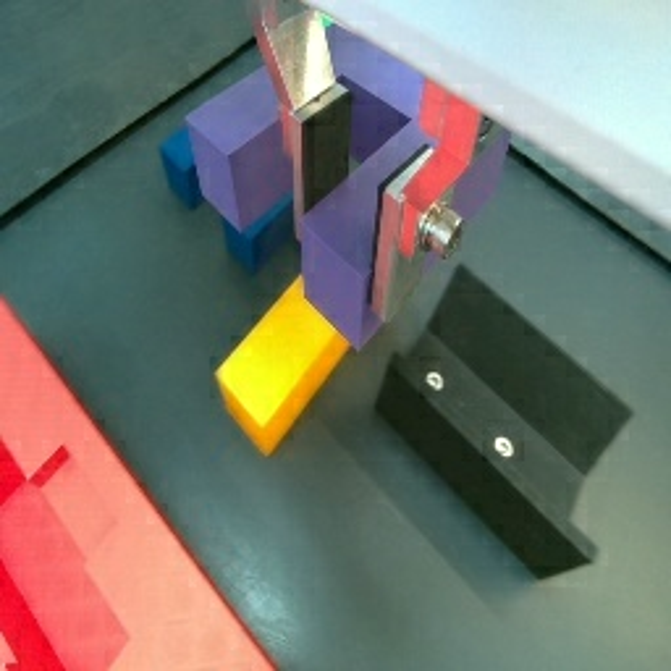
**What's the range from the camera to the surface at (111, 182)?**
Somewhere near 12.9in.

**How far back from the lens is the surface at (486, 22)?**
2.4in, roughly.

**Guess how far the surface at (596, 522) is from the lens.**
Somewhere near 9.7in.

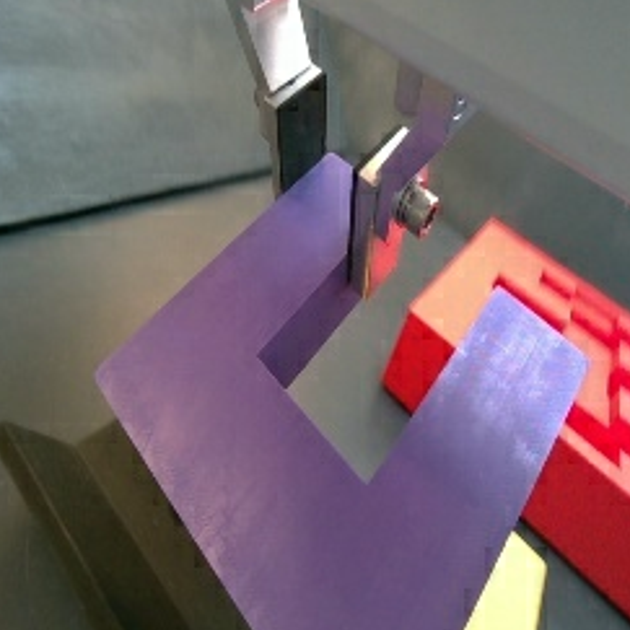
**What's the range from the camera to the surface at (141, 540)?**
Somewhere near 6.7in.

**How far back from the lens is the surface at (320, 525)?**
5.3in, roughly.

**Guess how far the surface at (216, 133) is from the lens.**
Somewhere near 16.0in.

